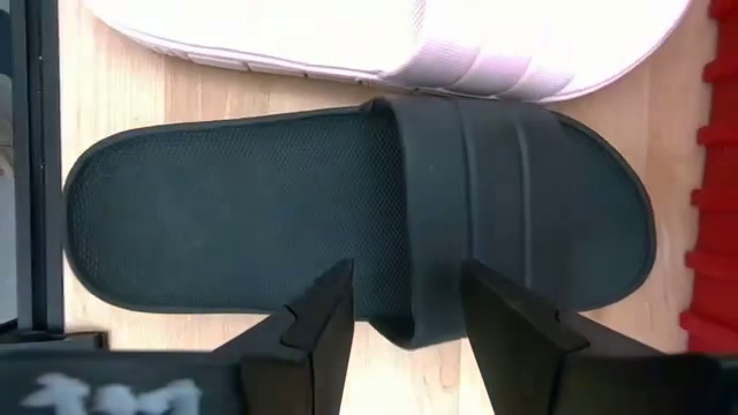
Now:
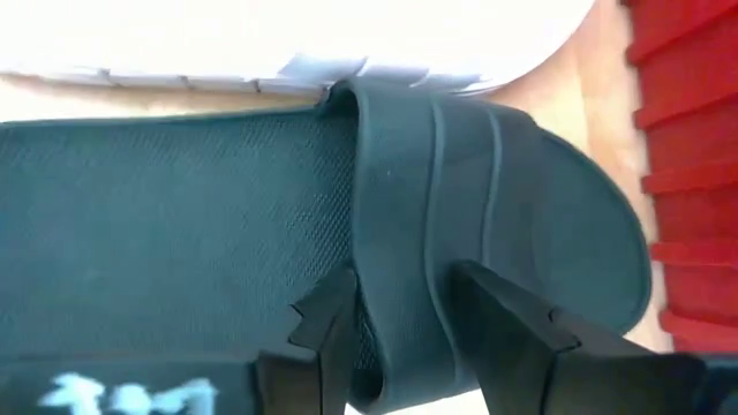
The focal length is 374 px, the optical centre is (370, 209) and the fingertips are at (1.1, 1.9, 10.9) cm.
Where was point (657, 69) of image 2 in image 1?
[730, 92]
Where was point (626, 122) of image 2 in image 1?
[689, 136]
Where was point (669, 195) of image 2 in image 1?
[715, 211]
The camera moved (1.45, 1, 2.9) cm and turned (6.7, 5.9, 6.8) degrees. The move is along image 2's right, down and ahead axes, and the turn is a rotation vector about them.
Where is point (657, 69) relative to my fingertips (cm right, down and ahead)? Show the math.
Match in image 1: (730, 92)
Lens distortion: small
Without the rotation = (730, 92) rotated by (-6.7, -5.9, -6.8) degrees = (641, 111)
Shift in y = 111 - 69 = 42 px
Pixels from centre = 111 - 209 = -98 px
Depth = (focal length × move down - pixels from centre × move ahead) / shift = (374 × 1 - (-98) × 2.9) / 42 = (374 - (-284.2)) / 42 = 658.2 / 42 = 15.7 cm
Right of the camera ≈ 12.3 cm
Down from the camera ≈ -6.0 cm
Offset = (right, down, depth) - fingertips = (12.3, -6.0, 15.7) - (1.1, 1.9, 10.9) = (11.2, -7.9, 4.8) cm
Between the fingers? no
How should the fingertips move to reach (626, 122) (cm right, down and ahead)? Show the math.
Match in image 1: (689, 136)
Lens distortion: small
Without the rotation = (689, 136) rotated by (-6.7, -5.9, -6.8) degrees = (615, 153)
Shift in y = 153 - 122 = 31 px
Pixels from centre = 153 - 209 = -56 px
Depth = (focal length × move down - pixels from centre × move ahead) / shift = (374 × 1 - (-56) × 2.9) / 31 = (374 - (-162.4)) / 31 = 536.4 / 31 = 17.3 cm
Right of the camera ≈ 12.0 cm
Down from the camera ≈ -4.1 cm
Offset = (right, down, depth) - fingertips = (12.0, -4.1, 17.3) - (1.1, 1.9, 10.9) = (10.9, -6.0, 6.4) cm
Between the fingers? no
